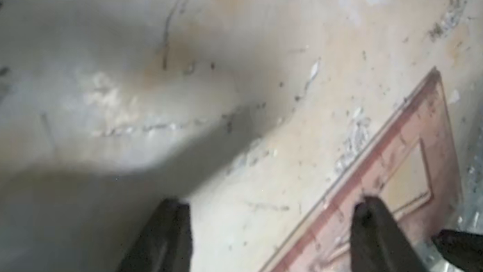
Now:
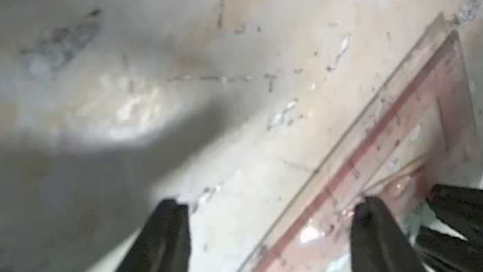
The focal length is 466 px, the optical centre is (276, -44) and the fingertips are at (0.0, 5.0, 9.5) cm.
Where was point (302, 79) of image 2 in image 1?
[266, 113]
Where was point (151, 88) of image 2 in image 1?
[81, 149]
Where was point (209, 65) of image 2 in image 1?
[154, 113]
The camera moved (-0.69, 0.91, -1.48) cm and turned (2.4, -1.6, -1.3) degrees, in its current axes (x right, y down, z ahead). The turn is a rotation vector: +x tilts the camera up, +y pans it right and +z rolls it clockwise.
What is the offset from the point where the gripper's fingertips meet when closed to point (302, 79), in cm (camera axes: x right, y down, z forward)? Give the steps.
Same point in image 1: (266, 113)
Lens distortion: small
Without the rotation = (266, 113) rotated by (-2.4, 1.6, 1.3) degrees = (275, 135)
Parallax in y = 135 - 79 = 56 px
Pixels from centre = 135 - (-44) = 179 px
Depth = (focal length × move down - pixels from centre × move ahead) / parallax = (466 × 0.91 - 179 × (-1.48)) / 56 = (424.06 - (-264.92)) / 56 = 688.98 / 56 = 12.3 cm
Right of the camera ≈ 0.7 cm
Down from the camera ≈ 3.0 cm
Offset = (right, down, depth) - fingertips = (0.7, 3.0, 12.3) - (0.0, 5.0, 9.5) = (0.7, -2.0, 2.8) cm
Between the fingers? no
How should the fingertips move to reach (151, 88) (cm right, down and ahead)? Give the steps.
Same point in image 1: (81, 149)
Lens distortion: small
Without the rotation = (81, 149) rotated by (-2.4, 1.6, 1.3) degrees = (88, 166)
Parallax in y = 166 - 88 = 78 px
Pixels from centre = 166 - (-44) = 210 px
Depth = (focal length × move down - pixels from centre × move ahead) / parallax = (466 × 0.91 - 210 × (-1.48)) / 78 = (424.06 - (-310.8)) / 78 = 734.86 / 78 = 9.4 cm
Right of the camera ≈ -2.5 cm
Down from the camera ≈ 2.5 cm
Offset = (right, down, depth) - fingertips = (-2.5, 2.5, 9.4) - (0.0, 5.0, 9.5) = (-2.5, -2.5, -0.1) cm
Between the fingers? no
